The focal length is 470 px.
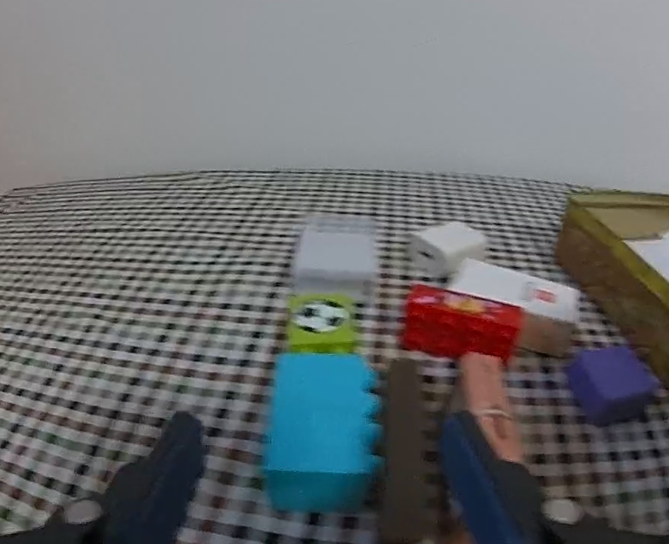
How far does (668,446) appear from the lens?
19.8 centimetres

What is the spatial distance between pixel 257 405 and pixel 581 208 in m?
0.273

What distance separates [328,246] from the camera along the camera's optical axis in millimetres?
336

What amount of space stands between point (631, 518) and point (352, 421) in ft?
0.487

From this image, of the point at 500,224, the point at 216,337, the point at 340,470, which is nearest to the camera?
the point at 340,470

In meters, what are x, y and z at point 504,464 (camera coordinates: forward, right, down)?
(0.088, 0.037, 0.040)

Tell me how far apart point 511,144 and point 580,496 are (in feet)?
1.374

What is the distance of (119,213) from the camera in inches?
18.15

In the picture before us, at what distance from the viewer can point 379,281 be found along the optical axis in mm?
341

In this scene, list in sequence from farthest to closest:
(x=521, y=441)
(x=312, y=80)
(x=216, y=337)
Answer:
(x=312, y=80), (x=216, y=337), (x=521, y=441)

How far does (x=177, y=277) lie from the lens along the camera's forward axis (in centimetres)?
35.3

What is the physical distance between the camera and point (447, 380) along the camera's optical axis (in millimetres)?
253

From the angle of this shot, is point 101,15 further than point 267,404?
Yes

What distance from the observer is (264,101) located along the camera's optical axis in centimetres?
50.6

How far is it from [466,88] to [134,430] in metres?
0.458

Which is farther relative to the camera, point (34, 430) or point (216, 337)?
point (216, 337)

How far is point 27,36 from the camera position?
0.465m

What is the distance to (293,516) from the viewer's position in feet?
0.604

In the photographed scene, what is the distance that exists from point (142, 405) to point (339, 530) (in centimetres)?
13.2

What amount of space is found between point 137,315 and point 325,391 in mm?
175

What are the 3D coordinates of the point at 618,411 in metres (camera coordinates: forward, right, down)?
(0.212, 0.157, 0.074)

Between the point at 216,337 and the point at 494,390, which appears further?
the point at 216,337

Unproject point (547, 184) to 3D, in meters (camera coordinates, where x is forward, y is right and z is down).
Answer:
(0.508, 0.254, -0.105)
